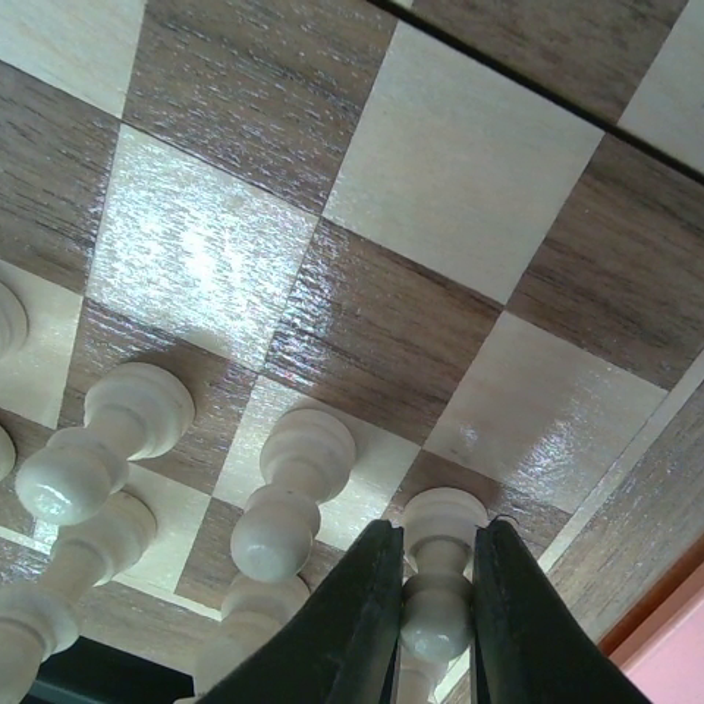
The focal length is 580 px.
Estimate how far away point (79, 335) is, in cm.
9.6
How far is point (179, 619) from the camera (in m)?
0.125
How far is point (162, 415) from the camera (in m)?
0.092
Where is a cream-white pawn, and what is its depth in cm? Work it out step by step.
Location: (138, 409)
Endpoints: (26, 507), (176, 379)
Span in pixels = √((176 − 26)² + (507 − 379)²) = 197 px
True span ≈ 2.8 cm
Distance from the camera = focal length × true span / span in pixels = 580 × 2.8 / 197 = 8.2 cm
